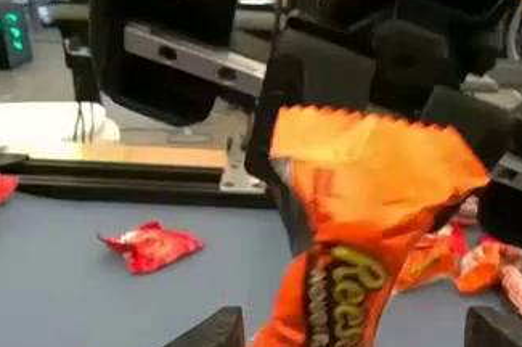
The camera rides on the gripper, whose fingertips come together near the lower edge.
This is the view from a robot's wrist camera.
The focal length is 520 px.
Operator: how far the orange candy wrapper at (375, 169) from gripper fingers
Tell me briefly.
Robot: 3.7 cm from the fingertips.
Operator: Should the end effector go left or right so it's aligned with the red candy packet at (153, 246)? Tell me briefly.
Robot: Left, that's it.
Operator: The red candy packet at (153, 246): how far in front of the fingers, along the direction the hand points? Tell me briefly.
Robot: Still 35.4 cm.
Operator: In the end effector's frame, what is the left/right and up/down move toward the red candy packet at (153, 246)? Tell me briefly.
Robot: It's 15.5 cm to the left and 10.6 cm down.
